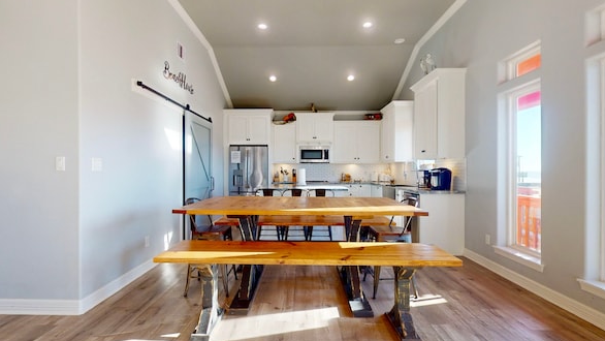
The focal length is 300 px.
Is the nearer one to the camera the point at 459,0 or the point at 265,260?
the point at 265,260

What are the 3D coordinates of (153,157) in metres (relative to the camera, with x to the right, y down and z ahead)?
(-1.77, -0.15, 3.56)

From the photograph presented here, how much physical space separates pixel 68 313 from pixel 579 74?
14.4 ft

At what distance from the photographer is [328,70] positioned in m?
6.32

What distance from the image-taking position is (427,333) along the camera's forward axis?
2.12 metres

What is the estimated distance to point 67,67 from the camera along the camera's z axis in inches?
92.0

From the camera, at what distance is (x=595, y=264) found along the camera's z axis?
233 centimetres

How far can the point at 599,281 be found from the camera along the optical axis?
2.31 metres

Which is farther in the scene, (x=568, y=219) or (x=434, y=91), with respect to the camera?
(x=434, y=91)

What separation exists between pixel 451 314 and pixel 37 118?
3576 mm

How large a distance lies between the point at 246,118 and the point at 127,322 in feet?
16.9

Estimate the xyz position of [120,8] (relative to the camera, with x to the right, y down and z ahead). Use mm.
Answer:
(-1760, -1559, 2889)

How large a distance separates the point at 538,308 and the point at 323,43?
4.84 metres

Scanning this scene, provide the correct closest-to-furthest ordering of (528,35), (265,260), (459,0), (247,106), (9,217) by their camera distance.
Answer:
1. (265,260)
2. (9,217)
3. (528,35)
4. (459,0)
5. (247,106)

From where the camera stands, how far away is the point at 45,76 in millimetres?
2330

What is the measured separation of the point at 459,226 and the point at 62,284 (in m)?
4.36

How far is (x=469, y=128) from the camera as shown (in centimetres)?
397

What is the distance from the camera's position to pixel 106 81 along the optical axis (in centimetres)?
269

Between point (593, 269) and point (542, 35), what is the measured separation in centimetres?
200

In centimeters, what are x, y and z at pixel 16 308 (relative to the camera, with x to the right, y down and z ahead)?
(-225, 108, 235)

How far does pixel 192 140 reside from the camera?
4740 mm

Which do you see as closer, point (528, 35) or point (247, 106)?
point (528, 35)

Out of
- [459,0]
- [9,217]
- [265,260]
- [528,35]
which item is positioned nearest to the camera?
[265,260]
